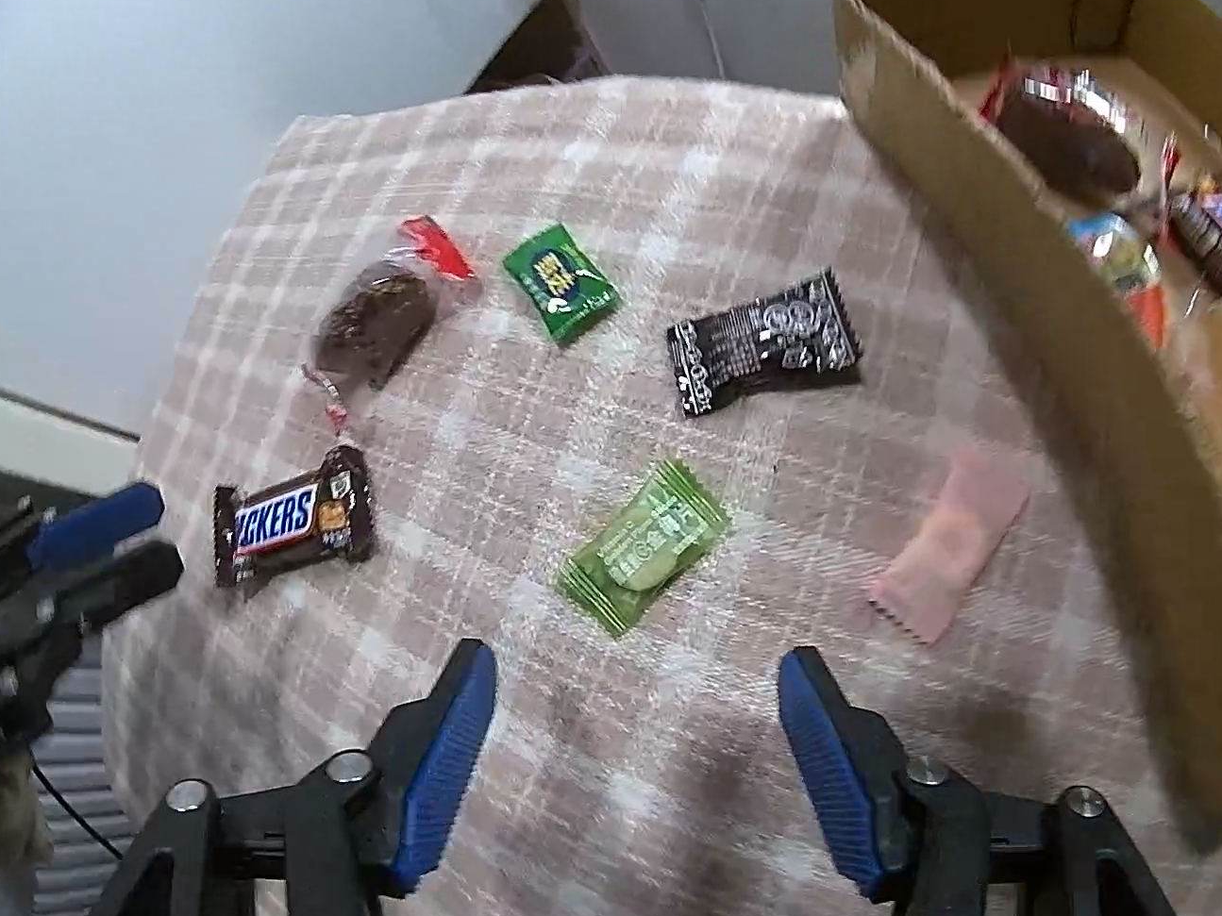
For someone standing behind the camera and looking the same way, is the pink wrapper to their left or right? right
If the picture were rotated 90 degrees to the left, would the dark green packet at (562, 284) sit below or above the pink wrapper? below
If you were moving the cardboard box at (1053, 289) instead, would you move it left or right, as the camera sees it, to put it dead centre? left
